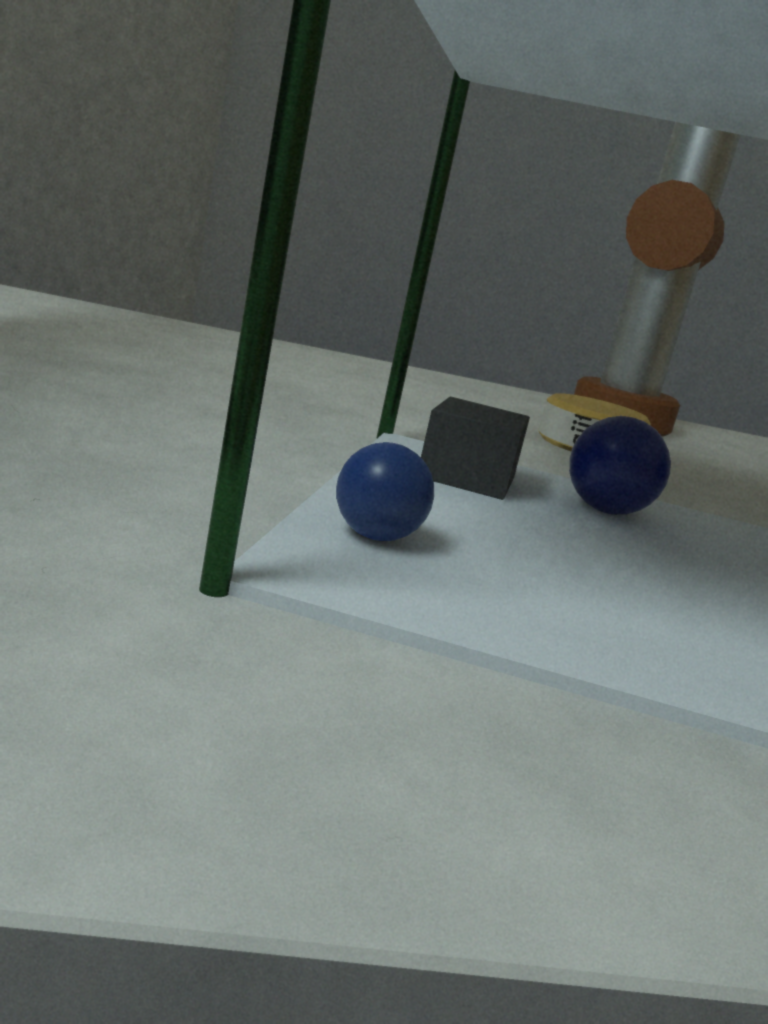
**Which is farther away in this picture, the block @ [474, 446] or the spot at pixel [427, 295]?**
the spot at pixel [427, 295]

**How far away does the ball @ [385, 491] sit from the point where this was shot, in centimeters?**
37.0 cm

**distance the spot at pixel [228, 453] and the block @ [474, 446]
(in centimeters)**
22.2 cm

**What depth would a depth sensor at the camera report for the spot at pixel [506, 499], in centimeters?**
50.7 cm

